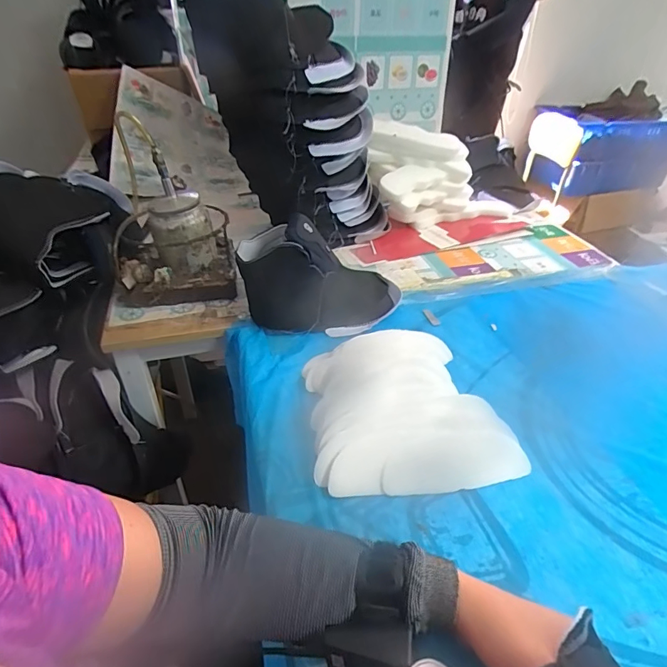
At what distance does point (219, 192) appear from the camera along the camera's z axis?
1.229 meters

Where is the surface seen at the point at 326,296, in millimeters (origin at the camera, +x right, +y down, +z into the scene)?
(-12, -60, 737)

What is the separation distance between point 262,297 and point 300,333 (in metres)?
0.084

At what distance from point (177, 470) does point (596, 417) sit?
640mm

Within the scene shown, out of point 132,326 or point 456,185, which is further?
point 456,185

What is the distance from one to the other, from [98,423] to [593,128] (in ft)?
8.197

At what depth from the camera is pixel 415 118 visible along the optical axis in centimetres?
114.2

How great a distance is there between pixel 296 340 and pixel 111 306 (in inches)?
13.18

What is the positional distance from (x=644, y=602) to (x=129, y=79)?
1.457 meters

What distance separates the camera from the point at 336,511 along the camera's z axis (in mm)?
499

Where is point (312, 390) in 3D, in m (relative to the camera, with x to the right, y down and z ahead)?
(-0.029, 0.079, 0.637)

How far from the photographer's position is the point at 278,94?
75.8cm

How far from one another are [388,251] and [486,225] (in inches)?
12.16

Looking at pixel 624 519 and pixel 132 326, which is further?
pixel 132 326

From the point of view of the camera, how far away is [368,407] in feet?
1.823

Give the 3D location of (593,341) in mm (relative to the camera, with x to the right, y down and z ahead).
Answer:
(431, 14, 761)

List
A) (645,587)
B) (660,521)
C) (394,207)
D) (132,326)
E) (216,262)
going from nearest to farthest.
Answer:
(645,587)
(660,521)
(132,326)
(216,262)
(394,207)

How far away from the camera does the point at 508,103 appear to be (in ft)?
7.908

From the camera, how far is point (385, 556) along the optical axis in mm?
388

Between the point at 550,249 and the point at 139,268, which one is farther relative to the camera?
the point at 550,249

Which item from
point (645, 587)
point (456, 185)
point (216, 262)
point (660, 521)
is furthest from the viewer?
point (456, 185)

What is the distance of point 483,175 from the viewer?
1.275 meters

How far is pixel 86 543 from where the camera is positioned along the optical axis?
0.293 metres
